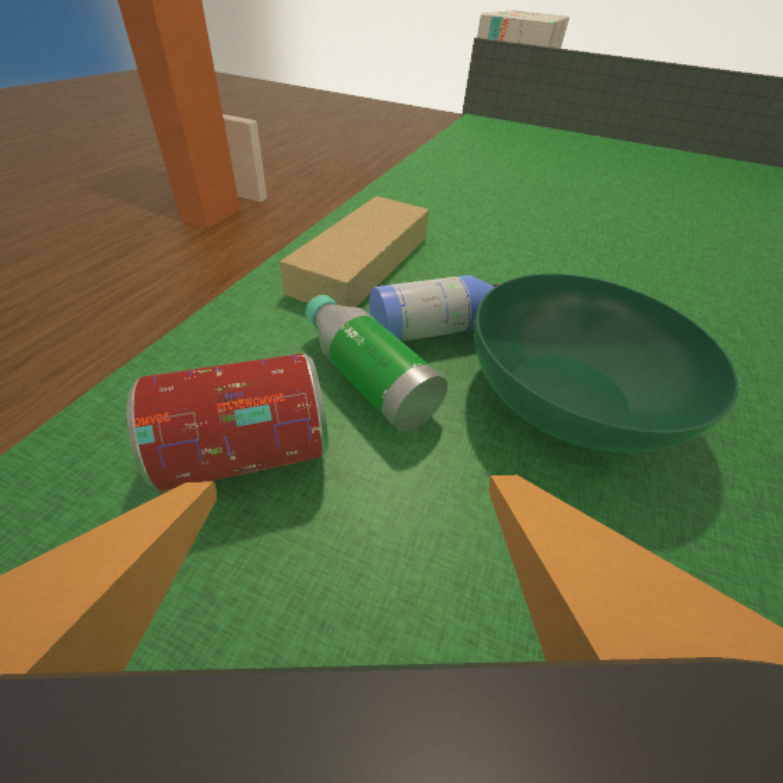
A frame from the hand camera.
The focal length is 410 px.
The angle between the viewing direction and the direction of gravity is 45°.
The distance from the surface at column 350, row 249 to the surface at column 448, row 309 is 0.145m.
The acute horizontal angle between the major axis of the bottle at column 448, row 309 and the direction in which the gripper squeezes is 19°.
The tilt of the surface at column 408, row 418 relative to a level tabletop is 90°.
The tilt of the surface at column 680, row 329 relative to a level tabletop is 82°.
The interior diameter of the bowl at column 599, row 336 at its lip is 0.191m.
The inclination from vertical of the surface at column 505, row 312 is 29°.
